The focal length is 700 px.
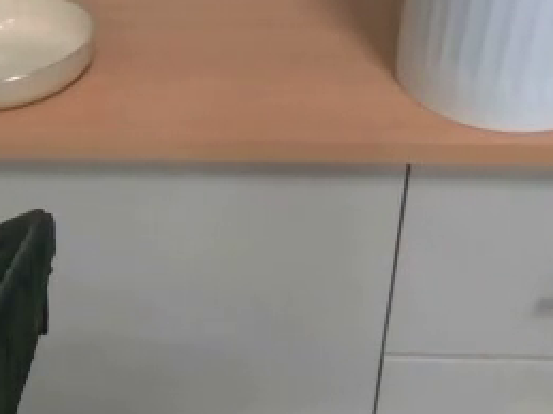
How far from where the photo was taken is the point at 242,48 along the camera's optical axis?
537mm

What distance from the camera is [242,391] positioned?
65.4cm

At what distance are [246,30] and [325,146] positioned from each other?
0.168 meters

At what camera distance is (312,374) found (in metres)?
0.628

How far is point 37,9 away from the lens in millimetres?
550

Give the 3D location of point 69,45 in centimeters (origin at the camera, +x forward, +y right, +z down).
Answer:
(53.3, -15.7, -12.2)

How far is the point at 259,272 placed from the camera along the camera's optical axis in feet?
1.782

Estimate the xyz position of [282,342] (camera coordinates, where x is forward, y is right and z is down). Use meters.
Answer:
(0.600, 0.006, 0.119)

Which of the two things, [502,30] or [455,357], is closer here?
[502,30]

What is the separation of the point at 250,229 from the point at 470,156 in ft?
0.541

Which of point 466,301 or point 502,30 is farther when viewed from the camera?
point 466,301

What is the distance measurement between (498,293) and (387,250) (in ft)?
0.334

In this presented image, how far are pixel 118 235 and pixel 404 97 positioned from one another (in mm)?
233

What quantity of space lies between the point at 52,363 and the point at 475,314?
0.388 meters

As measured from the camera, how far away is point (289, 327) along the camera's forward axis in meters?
0.586

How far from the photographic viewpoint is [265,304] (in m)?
0.569

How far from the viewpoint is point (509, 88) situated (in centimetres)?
42.4

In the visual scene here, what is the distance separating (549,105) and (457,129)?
0.056 meters

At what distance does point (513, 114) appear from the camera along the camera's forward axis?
0.433 m

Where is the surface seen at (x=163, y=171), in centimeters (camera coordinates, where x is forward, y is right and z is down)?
(47.8, -7.7, -2.3)
